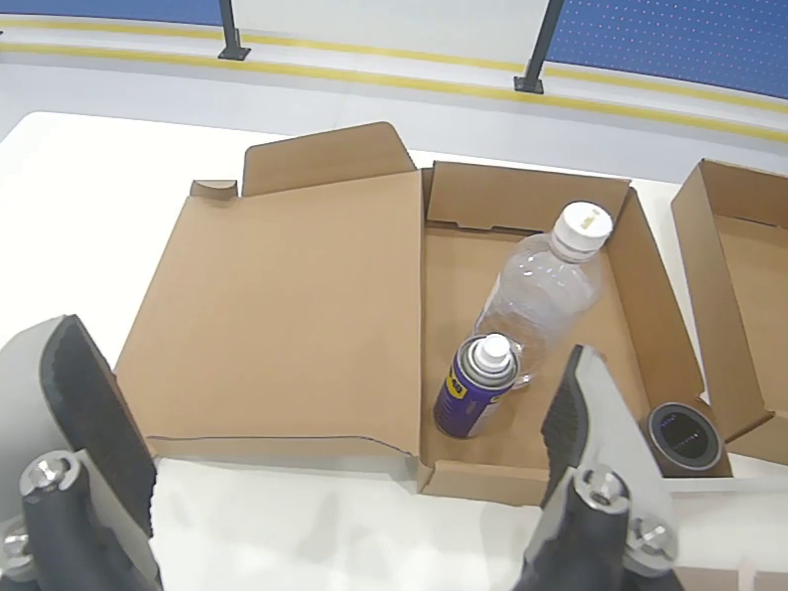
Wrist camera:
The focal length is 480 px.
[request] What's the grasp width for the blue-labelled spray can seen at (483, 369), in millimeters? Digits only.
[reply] 40
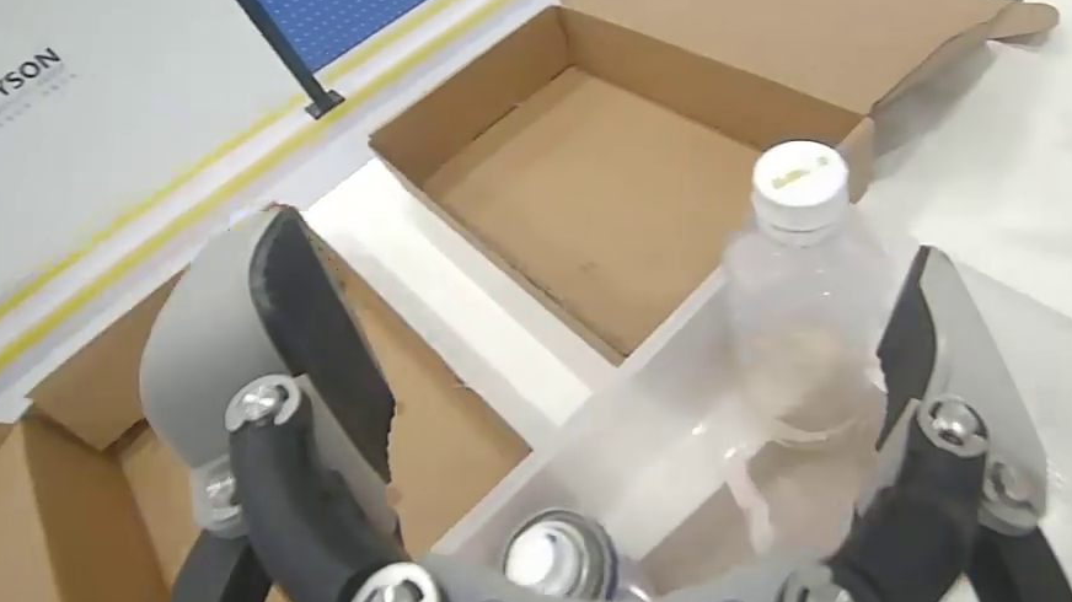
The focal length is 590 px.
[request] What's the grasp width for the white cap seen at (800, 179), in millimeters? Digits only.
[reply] 33
